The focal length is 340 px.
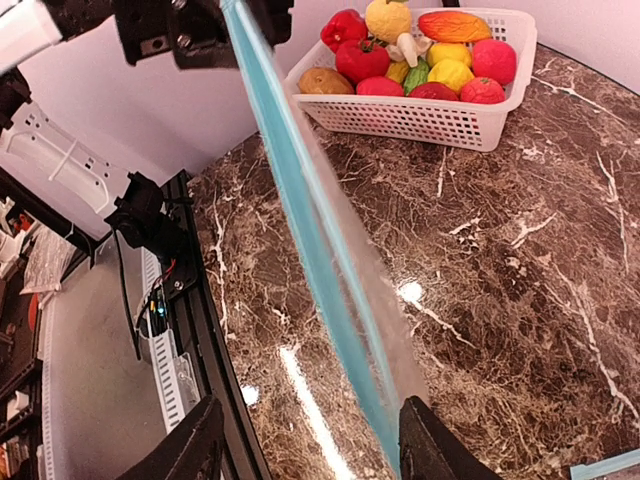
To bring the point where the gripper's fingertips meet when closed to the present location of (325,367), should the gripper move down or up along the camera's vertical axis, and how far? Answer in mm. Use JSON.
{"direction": "down", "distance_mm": 81}

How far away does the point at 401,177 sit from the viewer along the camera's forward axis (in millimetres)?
433

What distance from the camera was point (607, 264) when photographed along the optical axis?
260 millimetres

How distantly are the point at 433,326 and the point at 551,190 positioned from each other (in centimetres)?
21.4

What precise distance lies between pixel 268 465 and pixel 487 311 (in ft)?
0.90

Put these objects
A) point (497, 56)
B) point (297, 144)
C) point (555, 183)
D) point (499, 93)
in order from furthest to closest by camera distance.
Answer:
point (497, 56) > point (499, 93) > point (555, 183) > point (297, 144)

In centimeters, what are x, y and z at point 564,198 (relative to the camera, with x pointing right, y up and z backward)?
(29.1, 4.8, -31.7)

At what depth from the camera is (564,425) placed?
0.694 ft

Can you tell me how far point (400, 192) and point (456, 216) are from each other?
81mm

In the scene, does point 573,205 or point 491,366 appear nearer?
point 491,366

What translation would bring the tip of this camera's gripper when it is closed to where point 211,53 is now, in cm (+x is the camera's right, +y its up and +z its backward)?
(-4.7, 14.0, -4.6)

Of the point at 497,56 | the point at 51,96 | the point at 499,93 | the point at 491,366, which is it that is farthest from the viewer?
the point at 51,96

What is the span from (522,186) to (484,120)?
0.09 meters

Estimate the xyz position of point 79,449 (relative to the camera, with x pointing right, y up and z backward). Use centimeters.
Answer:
(-38.7, -35.0, -40.8)

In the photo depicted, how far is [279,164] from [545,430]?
30.8 centimetres

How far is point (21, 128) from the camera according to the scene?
29.9cm

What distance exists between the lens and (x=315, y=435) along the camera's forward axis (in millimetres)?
306

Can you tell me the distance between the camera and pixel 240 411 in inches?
13.86

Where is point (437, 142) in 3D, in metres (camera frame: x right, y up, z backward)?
(0.169, 0.130, -0.422)

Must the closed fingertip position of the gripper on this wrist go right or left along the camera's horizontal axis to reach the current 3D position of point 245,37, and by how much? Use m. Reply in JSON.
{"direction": "left", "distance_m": 0.023}

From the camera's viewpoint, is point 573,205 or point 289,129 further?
point 573,205

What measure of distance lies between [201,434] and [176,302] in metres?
0.45

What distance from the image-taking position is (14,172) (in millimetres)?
506

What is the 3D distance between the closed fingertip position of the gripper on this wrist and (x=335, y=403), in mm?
251

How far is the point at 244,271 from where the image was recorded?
0.46m

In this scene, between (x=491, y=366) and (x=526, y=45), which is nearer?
(x=491, y=366)

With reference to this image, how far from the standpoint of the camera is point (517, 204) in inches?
13.44
